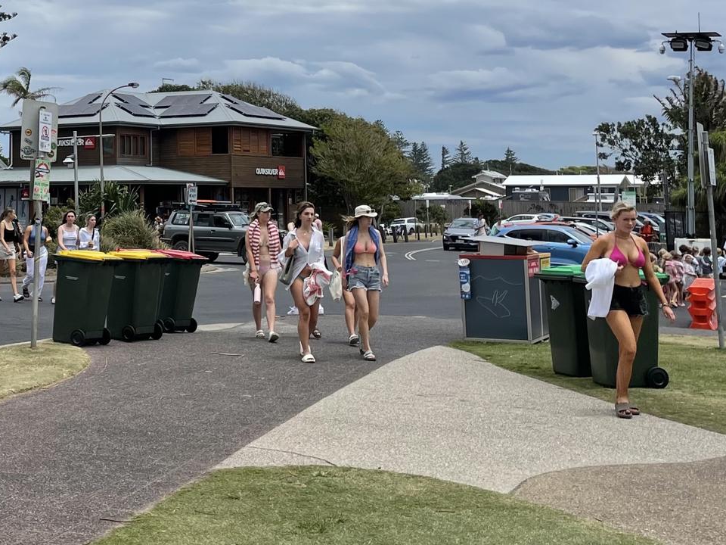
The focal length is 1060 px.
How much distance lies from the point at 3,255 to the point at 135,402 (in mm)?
11903

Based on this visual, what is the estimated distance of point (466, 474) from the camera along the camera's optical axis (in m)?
6.59

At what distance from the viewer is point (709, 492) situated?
6.20m

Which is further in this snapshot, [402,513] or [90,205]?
[90,205]

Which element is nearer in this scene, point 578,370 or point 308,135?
point 578,370

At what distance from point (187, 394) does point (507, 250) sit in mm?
5521

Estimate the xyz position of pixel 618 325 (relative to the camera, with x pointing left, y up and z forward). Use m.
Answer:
(-2.05, -0.42, 8.43)

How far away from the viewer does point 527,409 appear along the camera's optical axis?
8.83 m

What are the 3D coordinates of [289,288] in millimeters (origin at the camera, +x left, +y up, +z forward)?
(821, -173, 11840)

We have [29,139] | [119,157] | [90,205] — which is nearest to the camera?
[29,139]

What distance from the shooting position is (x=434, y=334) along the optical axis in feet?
47.6

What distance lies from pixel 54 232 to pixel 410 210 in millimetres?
46402

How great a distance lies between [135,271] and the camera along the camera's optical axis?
42.6ft

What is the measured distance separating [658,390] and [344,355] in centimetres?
364

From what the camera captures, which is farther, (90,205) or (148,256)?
(90,205)

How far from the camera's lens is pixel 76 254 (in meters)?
12.3

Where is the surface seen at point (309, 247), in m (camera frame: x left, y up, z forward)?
(0.59, 0.27, 11.75)

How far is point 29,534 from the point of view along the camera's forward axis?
5140 mm

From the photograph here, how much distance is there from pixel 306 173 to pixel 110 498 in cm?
5915

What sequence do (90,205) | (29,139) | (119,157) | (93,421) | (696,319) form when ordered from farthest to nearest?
1. (119,157)
2. (90,205)
3. (696,319)
4. (29,139)
5. (93,421)

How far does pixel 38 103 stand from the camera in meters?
11.5

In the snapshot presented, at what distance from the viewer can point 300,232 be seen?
1184 centimetres

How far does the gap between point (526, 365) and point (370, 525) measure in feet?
20.8
